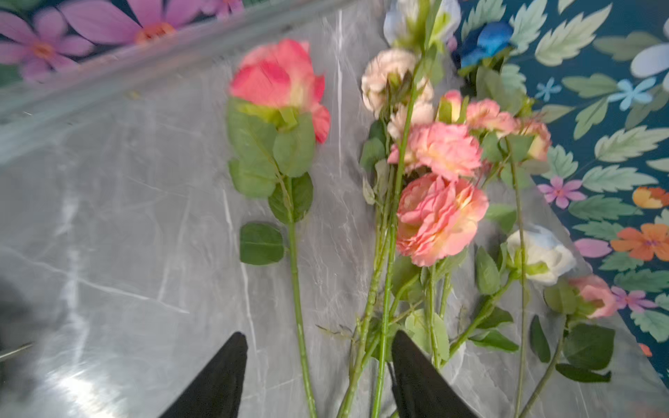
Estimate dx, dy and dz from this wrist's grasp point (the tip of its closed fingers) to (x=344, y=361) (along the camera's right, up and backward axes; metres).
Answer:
(0.018, -0.074, -0.109)

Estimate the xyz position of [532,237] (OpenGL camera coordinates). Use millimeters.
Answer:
(258, -31, -287)

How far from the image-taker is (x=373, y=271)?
0.228 meters

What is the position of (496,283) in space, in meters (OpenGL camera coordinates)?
(0.207, -0.082, -0.279)

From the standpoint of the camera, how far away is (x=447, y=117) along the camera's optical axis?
21.4 cm

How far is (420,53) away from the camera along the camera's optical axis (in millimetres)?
247

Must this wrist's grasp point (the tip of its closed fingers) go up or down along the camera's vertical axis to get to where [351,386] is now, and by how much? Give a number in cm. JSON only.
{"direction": "down", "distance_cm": 8.6}

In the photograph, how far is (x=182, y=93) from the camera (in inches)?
7.74

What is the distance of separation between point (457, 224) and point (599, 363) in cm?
30.9

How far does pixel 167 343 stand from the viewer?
0.159 meters

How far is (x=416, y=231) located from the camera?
0.611ft

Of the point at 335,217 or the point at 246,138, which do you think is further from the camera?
the point at 335,217

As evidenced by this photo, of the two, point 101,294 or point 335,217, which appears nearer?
point 101,294

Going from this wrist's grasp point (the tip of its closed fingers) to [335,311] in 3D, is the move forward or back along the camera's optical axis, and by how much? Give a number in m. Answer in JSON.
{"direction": "forward", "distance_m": 0.115}

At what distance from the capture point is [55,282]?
14.4 centimetres

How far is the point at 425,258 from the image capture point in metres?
0.188

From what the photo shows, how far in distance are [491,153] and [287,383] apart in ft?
1.095

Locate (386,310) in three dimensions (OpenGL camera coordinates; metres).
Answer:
(0.056, -0.083, -0.205)

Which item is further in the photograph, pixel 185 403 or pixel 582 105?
pixel 582 105

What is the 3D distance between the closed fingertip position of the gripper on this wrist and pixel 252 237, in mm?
111

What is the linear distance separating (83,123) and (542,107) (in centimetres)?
56.4

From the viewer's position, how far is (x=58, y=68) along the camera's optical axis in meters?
0.195

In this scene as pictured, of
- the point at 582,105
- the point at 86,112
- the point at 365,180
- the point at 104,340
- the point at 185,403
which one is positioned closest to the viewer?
the point at 185,403

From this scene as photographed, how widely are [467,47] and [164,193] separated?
16.51 inches

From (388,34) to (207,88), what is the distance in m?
0.233

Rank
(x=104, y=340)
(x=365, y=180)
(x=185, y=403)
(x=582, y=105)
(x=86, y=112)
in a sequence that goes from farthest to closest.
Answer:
(x=582, y=105) > (x=365, y=180) > (x=86, y=112) > (x=104, y=340) > (x=185, y=403)

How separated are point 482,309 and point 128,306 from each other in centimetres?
34.2
